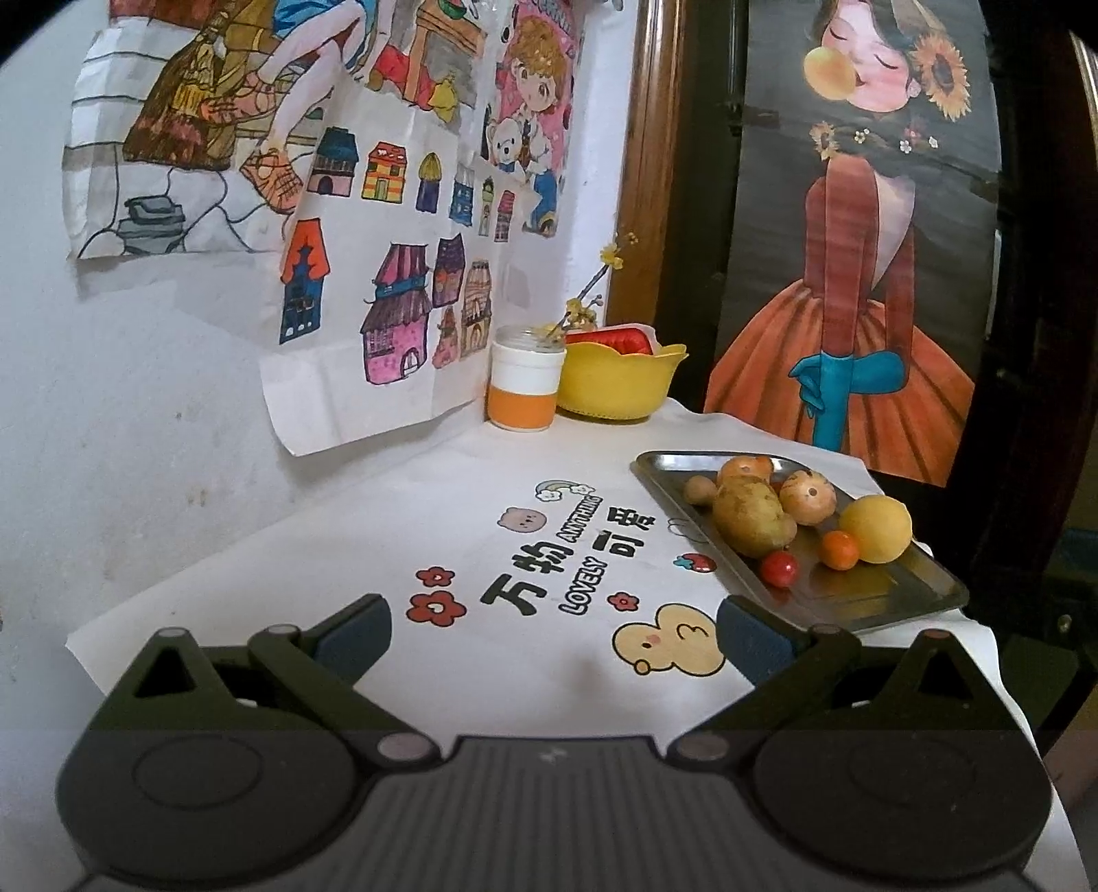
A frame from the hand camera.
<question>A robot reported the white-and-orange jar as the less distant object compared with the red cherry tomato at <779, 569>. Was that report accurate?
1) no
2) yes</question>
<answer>1</answer>
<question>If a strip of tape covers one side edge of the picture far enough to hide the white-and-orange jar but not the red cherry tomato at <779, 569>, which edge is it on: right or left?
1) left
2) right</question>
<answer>1</answer>
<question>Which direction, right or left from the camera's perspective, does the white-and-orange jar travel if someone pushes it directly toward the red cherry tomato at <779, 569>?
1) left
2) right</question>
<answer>2</answer>
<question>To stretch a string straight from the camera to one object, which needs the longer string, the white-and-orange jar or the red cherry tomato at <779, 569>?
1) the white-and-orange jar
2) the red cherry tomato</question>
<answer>1</answer>
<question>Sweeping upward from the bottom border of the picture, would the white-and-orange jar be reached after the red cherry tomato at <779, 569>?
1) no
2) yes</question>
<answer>2</answer>
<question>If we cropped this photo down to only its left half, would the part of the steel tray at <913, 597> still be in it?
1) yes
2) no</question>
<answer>2</answer>
